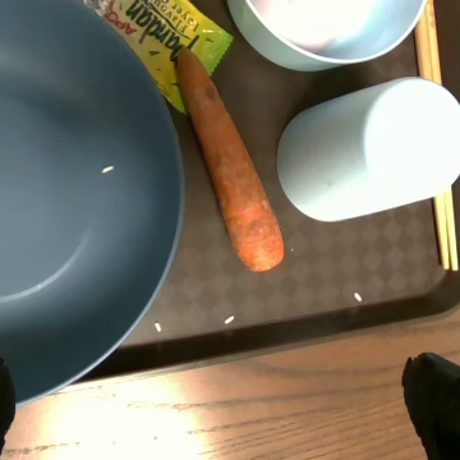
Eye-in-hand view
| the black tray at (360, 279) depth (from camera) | 27.6 cm |
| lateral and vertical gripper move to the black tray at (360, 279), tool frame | 10.3 cm to the right; 7.8 cm down |
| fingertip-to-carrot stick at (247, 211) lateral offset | 2.3 cm to the right |
